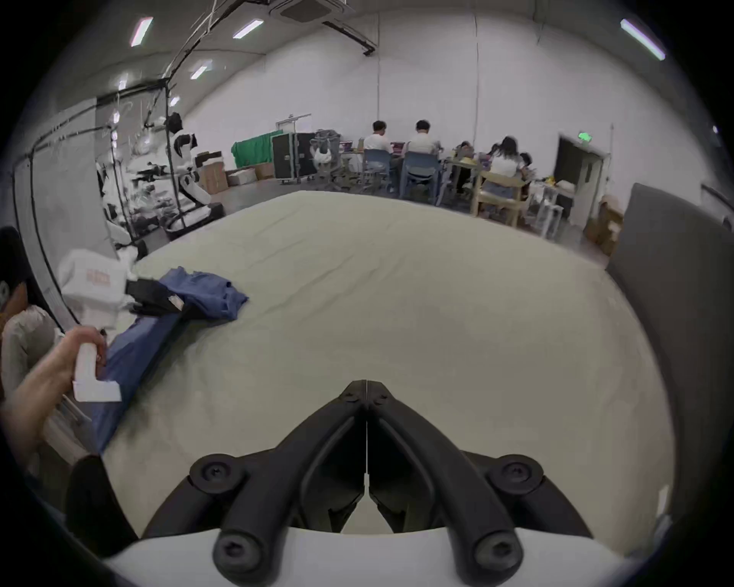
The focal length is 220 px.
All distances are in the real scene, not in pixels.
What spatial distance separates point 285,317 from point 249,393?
0.533ft

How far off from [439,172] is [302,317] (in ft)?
9.751

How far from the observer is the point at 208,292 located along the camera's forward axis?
1.255 feet

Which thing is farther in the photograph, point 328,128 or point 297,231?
point 328,128

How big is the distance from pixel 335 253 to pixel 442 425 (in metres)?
0.493

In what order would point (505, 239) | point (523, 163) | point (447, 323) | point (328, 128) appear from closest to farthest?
point (447, 323) < point (505, 239) < point (523, 163) < point (328, 128)

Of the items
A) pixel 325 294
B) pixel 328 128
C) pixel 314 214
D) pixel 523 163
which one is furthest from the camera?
pixel 328 128

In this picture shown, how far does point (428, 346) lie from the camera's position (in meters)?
0.347

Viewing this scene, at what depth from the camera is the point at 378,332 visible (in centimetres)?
36.9

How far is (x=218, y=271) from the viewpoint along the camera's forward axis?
1.721 feet

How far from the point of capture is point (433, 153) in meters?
2.354

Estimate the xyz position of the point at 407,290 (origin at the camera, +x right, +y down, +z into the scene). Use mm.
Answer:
(87, -8, 466)

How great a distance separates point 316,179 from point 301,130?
8.603 ft

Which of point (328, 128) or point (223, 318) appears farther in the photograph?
point (328, 128)

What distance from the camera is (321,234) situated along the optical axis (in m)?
0.709

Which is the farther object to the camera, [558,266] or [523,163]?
[523,163]

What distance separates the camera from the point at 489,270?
1.812 feet

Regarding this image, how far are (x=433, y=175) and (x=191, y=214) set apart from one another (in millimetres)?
2971

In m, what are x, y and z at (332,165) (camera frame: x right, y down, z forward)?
(-0.615, -2.256, 3.375)

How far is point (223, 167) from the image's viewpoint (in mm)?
4977

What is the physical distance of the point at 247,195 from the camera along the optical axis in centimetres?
434.0

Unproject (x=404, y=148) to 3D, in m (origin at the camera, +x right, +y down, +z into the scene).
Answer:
(0.500, -1.934, 2.462)

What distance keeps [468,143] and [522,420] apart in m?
4.738
